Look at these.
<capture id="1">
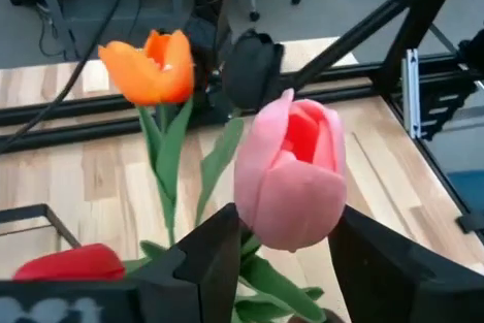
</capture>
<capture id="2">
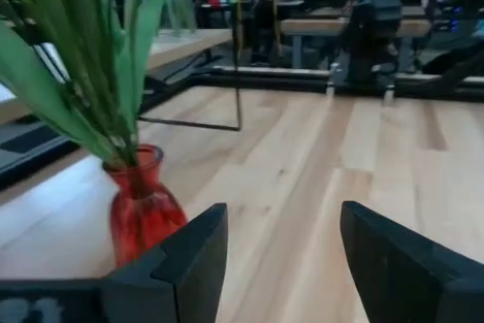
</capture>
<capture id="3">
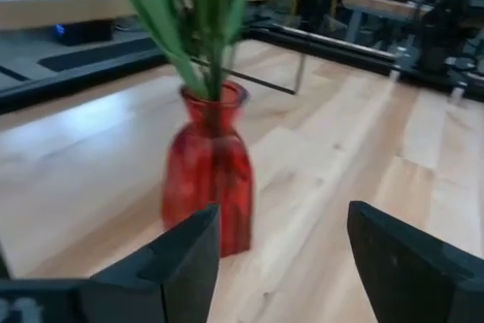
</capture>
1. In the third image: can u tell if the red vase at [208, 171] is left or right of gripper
Left.
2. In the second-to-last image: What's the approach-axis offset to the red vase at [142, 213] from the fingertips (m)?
0.09 meters.
